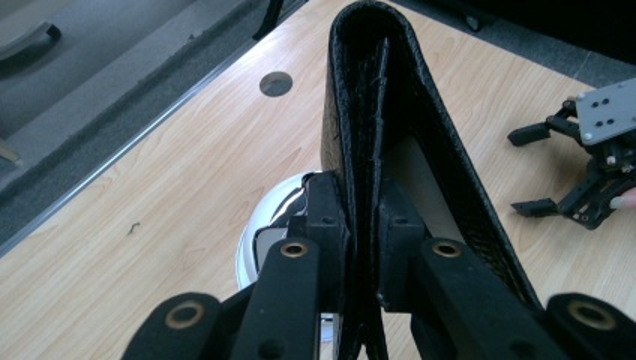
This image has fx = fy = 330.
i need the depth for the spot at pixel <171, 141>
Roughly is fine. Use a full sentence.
The camera sees the spot at pixel <171, 141> at a depth of 443 millimetres.
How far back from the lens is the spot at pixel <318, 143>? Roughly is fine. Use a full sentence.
From where the picture was taken, the spot at pixel <318, 143> is about 425 millimetres away.
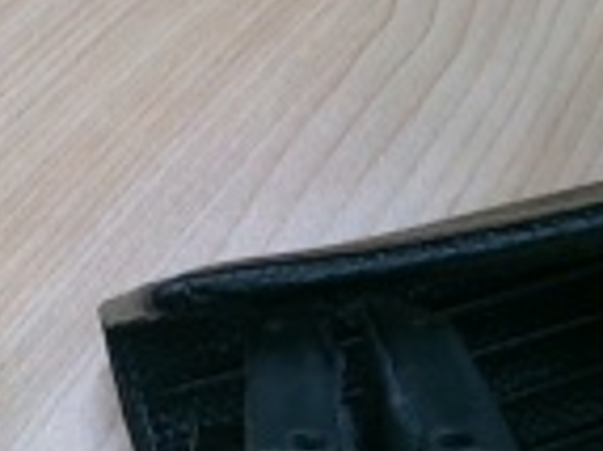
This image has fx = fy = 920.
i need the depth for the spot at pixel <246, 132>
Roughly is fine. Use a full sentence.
The camera sees the spot at pixel <246, 132> at a depth of 206 millimetres.
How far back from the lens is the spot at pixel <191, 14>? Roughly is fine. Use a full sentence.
From where the picture was taken, the spot at pixel <191, 14> is about 223 millimetres away.
